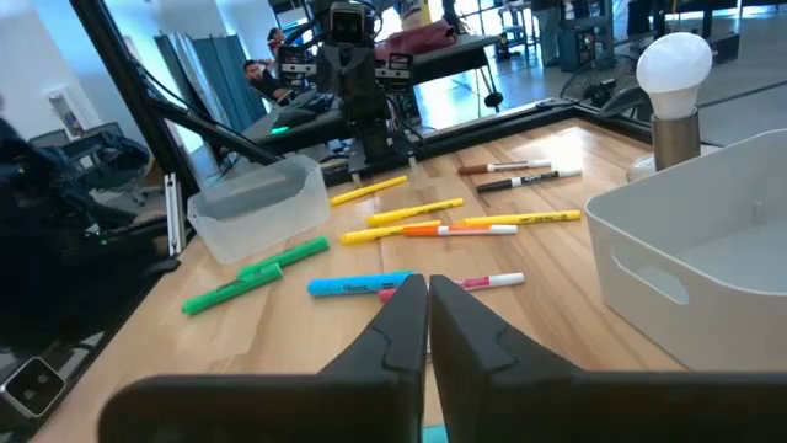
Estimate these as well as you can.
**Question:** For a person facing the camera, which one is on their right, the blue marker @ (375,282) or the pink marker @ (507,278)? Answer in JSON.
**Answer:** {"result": "the blue marker"}

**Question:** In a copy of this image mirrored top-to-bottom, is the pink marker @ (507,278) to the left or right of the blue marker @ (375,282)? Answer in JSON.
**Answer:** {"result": "right"}

